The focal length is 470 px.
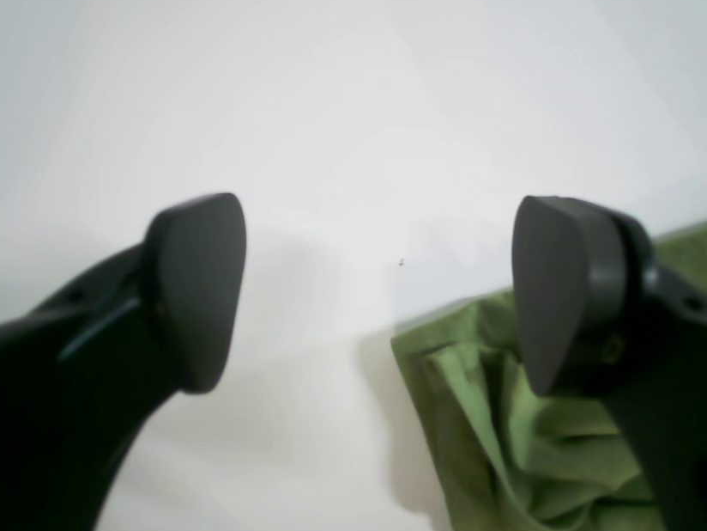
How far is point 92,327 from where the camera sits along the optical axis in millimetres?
69

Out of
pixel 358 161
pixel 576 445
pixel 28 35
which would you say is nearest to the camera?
pixel 576 445

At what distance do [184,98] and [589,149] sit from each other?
196 mm

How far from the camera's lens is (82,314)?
0.228ft

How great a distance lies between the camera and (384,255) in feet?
0.67

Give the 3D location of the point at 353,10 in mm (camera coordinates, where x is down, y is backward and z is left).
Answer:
(-114, -208, 0)

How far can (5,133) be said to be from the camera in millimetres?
299

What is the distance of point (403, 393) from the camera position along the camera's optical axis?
200 mm

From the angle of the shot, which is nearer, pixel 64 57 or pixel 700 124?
pixel 700 124

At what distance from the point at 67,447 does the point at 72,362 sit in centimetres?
1.2

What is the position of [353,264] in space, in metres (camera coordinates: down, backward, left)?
(-0.001, -0.208, -0.001)

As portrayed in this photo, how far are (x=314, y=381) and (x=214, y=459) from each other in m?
0.07

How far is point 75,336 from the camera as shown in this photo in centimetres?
6.7

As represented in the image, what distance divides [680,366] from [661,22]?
155 millimetres

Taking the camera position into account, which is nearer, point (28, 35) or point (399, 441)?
point (399, 441)

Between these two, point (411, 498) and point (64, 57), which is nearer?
point (411, 498)

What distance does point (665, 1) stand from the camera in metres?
0.16

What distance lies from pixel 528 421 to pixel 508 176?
0.09 m

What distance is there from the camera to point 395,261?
201 mm

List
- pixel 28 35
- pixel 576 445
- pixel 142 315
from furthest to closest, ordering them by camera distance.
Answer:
1. pixel 28 35
2. pixel 576 445
3. pixel 142 315

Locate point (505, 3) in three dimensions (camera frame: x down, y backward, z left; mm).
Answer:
(-105, -181, -61)

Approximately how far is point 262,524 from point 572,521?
5.80 inches

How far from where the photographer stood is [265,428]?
0.23m
